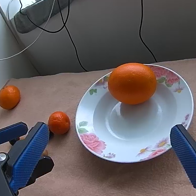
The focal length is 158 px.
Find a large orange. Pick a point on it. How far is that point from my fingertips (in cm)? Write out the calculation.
Where the fingertips would meet: at (109, 124), depth ≈ 12.9 cm
Large orange: at (132, 83), depth ≈ 22.0 cm
Forward = object depth − fingertip depth = 22.0 − 12.9 = 9.1 cm
Right of the fingertips ≈ 3.3 cm
Down from the fingertips ≈ -3.4 cm
Distance = √(forward² + right² + down²) = √(9.1² + 3.3² + (-3.4)²) = 10.3 cm
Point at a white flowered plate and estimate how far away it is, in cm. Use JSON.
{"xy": [97, 139], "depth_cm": 21.2}
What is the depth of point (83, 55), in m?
0.527
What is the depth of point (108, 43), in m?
0.474
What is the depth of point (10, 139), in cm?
16.5
